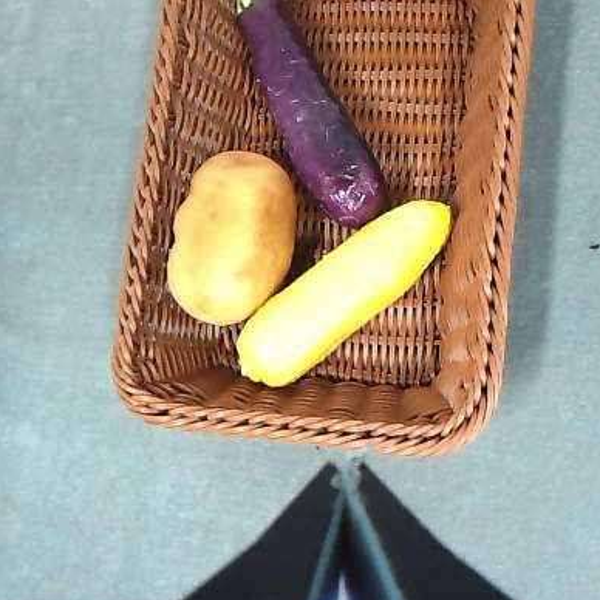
If the yellow corn rolls and bumps the orange-brown potato, does the orange-brown potato get pushed right or left as the camera sees it?
Left.
Passing an item from the spot of the purple eggplant to the spot of the orange-brown potato, which image direction does it move: left or right?
Left.
If air were blown at the basket at (x=426, y=54) from the outside inward toward the photo's middle, which way would the basket at (x=426, y=54) be pushed, right or left?
Left.
